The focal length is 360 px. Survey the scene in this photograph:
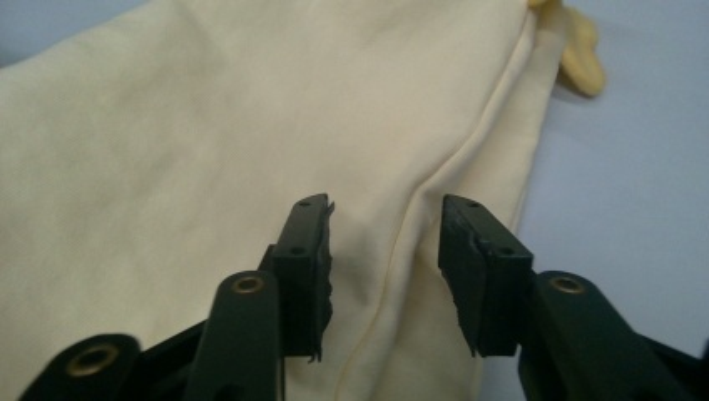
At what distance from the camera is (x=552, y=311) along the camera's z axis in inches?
2.46

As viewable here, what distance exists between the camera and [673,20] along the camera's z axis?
219 millimetres

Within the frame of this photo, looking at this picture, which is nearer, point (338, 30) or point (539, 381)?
point (539, 381)

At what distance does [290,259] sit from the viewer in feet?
0.24

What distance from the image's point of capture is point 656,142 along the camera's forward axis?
0.18 m

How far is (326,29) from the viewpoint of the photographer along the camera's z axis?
0.672 feet

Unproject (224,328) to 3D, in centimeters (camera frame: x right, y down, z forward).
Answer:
(-2.0, 2.0, 5.7)

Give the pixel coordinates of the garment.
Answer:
[208, 126]

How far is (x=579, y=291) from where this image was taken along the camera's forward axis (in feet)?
0.22

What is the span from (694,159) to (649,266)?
0.07 meters

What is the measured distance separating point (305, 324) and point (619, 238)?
0.15 meters

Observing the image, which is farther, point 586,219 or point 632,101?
point 632,101

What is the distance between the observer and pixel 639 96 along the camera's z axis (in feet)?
0.63

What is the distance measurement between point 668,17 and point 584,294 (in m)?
0.25

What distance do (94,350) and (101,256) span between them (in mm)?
122

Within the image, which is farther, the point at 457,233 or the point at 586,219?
the point at 586,219

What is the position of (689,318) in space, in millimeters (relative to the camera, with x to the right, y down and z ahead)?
(128, 45, 138)

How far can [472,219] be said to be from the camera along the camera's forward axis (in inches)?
3.44
